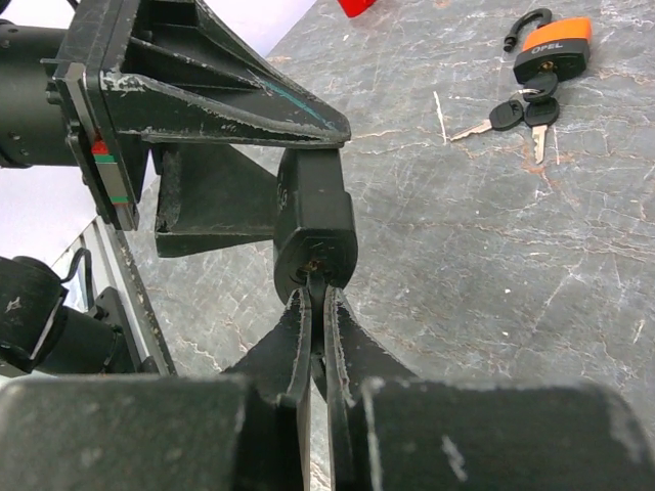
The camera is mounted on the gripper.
How far does pixel (146, 305) sit from pixel (616, 375) (centimetres)? Just the number. Answer: 42.0
Next: pixel (146, 305) or pixel (106, 42), which is closer to the camera? Answer: pixel (106, 42)
Pixel (489, 360) closer than 14 cm to the lens? Write 1 for yes and 0 for no. Answer: 0
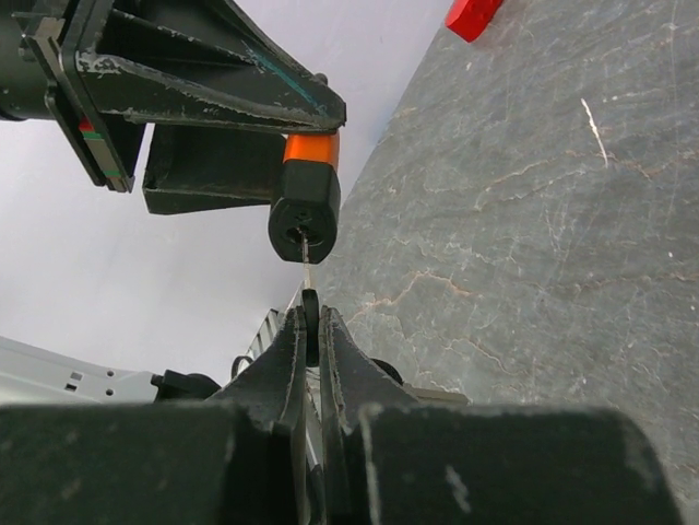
How far does pixel (538, 236) sit from pixel (164, 351) (centimetres)? Just the number. Answer: 60.8
Next: pixel (538, 236) or pixel (436, 20), which is closer to the camera? Answer: pixel (538, 236)
Pixel (193, 326) closer than 40 cm to the lens? Write 1 for yes and 0 for no. Answer: 0
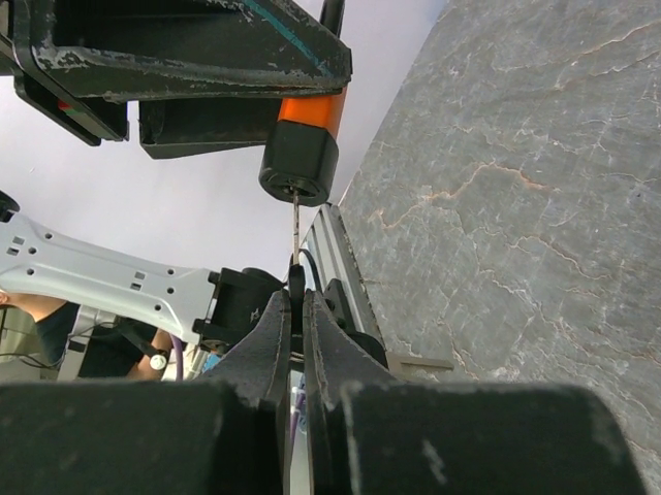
How far does pixel (230, 128) sit from pixel (541, 316) (centimetres)? Just the number. Answer: 19.7
Next: pixel (230, 128) or pixel (323, 189), which is closer to the camera? Answer: pixel (323, 189)
Pixel (3, 122) closer than 140 cm to the lens? Write 1 for yes and 0 for no. Answer: 1
